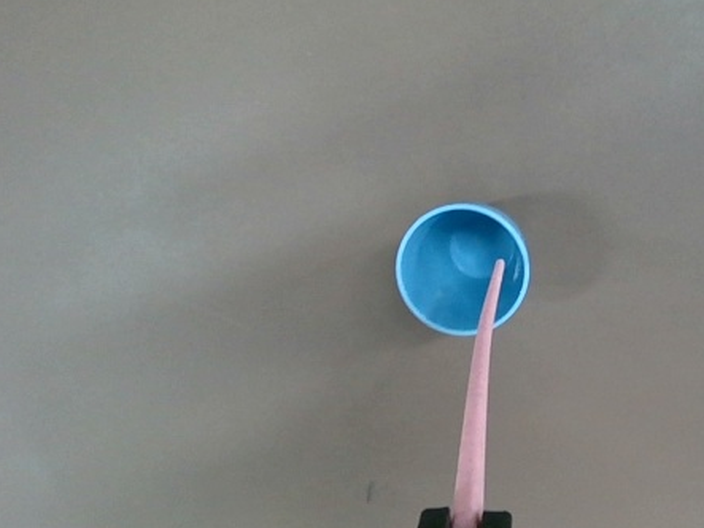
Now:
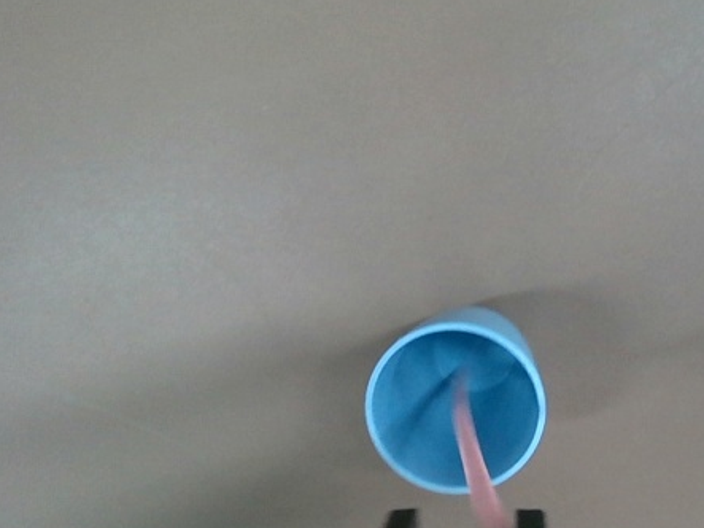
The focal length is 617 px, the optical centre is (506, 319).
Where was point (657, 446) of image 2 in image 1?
[632, 319]
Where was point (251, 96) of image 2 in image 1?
[298, 42]
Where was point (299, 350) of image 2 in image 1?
[343, 249]
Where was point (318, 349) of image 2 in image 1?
[358, 247]
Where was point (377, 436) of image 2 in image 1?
[406, 294]
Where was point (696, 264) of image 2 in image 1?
[659, 166]
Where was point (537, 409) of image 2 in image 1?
[524, 269]
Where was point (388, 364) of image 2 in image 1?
[412, 241]
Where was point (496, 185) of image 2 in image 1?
[495, 107]
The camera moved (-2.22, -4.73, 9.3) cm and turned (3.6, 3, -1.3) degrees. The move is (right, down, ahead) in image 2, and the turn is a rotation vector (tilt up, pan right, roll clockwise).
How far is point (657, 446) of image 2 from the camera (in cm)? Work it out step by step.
Match in image 1: (632, 319)
Lens distortion: small
Corrected for the turn = (632, 319) rotated by (-3.6, -3, 1.3) degrees = (598, 360)
Disparity in y = 360 - 446 = -86 px
Pixels from centre = 360 - 319 = 41 px
Depth = (focal length * move down - pixels from centre * move ahead) / disparity = (617 * (-4.73) - 41 * 9.3) / (-86) = (-2918.41 - 381.3) / (-86) = -3299.71 / (-86) = 38.4 cm
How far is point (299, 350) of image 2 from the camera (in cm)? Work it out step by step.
Match in image 1: (343, 249)
Lens distortion: small
Corrected for the turn = (343, 249) rotated by (-3.6, -3, 1.3) degrees = (310, 283)
Disparity in y = 283 - 350 = -67 px
Pixels from centre = 283 - 319 = -36 px
Depth = (focal length * move down - pixels from centre * move ahead) / disparity = (617 * (-4.73) - (-36) * 9.3) / (-67) = (-2918.41 - (-334.8)) / (-67) = -2583.61 / (-67) = 38.6 cm
